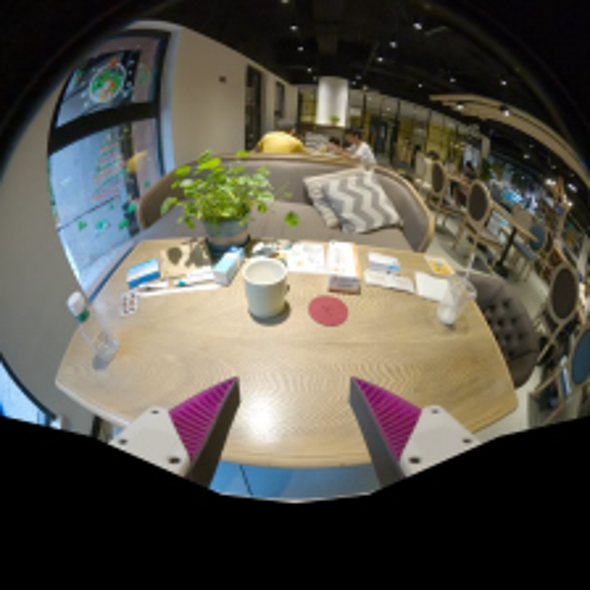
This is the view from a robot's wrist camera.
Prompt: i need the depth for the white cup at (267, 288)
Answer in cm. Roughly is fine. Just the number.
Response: 42

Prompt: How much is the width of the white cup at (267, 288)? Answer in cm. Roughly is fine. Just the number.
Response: 9

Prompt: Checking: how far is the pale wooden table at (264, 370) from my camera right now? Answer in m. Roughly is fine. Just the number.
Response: 0.39

